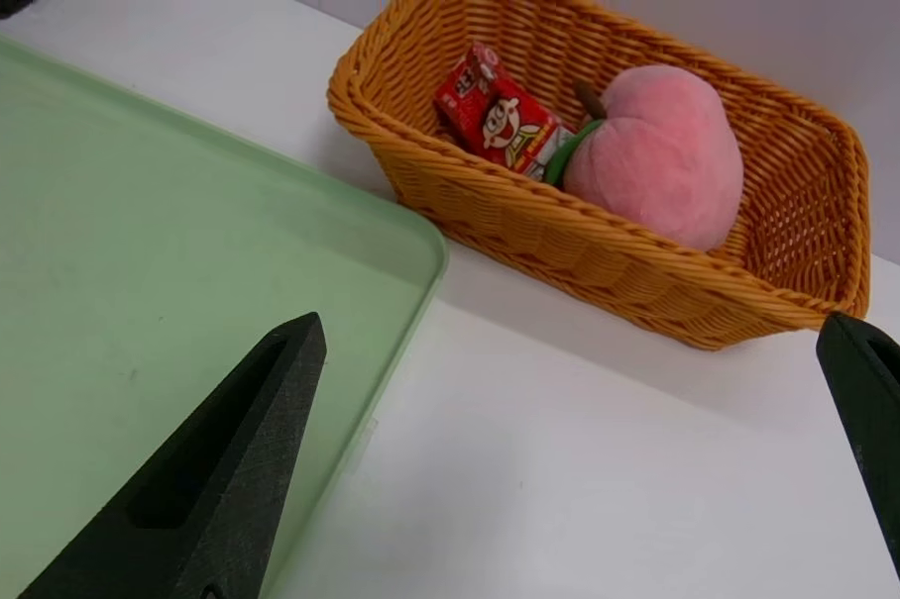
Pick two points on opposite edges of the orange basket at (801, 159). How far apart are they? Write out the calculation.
Actual span ≈ 29.2 cm
Opposite edges: (354, 43), (868, 279)
Span in the image = sqrt((868 - 354)^2 + (279 - 43)^2) = 566 px
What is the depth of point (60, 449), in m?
0.270
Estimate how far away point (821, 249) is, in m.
0.370
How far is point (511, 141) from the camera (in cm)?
37.3
